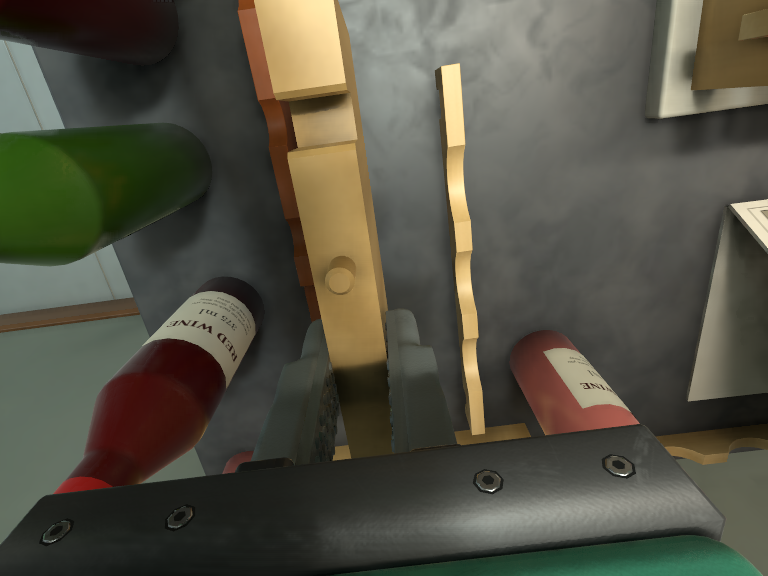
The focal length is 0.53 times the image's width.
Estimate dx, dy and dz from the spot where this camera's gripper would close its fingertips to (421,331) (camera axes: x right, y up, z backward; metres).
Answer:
(0.041, -0.020, -0.206)

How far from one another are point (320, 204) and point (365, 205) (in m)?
0.01

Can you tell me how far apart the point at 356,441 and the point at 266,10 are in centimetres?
12.9

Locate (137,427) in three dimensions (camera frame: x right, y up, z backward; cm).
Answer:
(-11.7, -6.6, -19.8)

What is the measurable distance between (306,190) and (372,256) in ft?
0.09

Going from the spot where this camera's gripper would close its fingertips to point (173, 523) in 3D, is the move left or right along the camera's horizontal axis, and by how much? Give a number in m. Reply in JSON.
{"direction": "left", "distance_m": 0.026}

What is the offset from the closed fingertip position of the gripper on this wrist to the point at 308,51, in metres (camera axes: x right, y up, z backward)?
(-0.010, 0.075, 0.064)

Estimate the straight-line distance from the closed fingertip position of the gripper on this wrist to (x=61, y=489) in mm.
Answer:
138

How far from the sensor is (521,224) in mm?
333

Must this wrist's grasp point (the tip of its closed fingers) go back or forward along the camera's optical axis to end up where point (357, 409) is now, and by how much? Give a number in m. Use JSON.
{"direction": "back", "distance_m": 0.022}

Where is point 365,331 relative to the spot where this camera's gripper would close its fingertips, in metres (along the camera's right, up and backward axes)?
(0.002, 0.005, 0.034)

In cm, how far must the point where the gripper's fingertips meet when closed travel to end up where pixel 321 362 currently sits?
3.5

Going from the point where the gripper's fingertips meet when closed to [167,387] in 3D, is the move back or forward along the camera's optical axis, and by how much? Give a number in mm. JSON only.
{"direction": "forward", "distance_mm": 51}

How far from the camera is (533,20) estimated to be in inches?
10.94

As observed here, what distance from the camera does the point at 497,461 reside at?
0.07 m

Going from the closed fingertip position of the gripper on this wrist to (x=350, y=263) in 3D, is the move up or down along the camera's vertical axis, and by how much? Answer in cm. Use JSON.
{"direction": "up", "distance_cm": 2.6}

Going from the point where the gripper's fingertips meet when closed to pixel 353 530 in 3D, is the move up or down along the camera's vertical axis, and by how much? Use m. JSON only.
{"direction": "down", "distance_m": 0.017}

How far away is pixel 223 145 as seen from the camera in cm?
30.5

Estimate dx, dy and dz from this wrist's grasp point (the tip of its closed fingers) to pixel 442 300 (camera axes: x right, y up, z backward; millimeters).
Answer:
(58, 8, -194)

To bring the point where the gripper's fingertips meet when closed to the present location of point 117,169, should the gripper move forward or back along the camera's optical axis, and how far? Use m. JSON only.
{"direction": "forward", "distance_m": 0.034}
